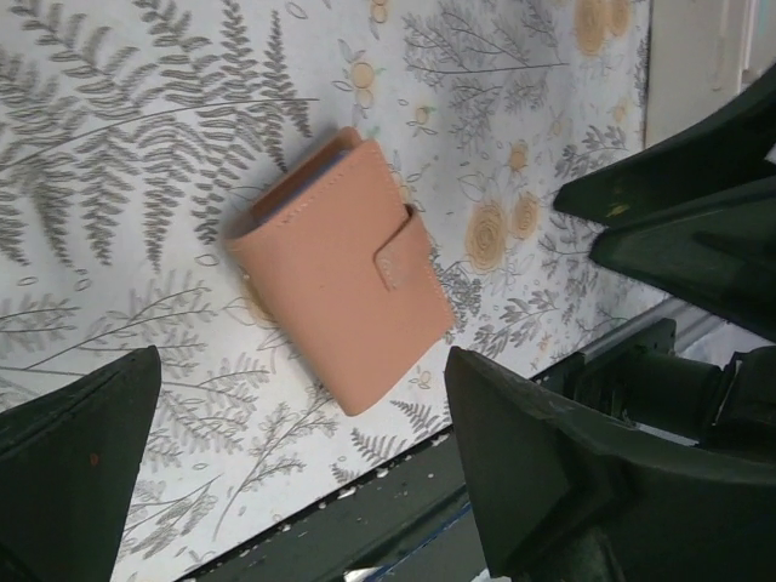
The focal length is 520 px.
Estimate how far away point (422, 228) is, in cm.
23.3
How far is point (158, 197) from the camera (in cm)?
18.4
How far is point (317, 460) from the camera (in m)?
0.252
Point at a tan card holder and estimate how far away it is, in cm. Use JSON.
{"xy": [334, 251], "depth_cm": 20.8}
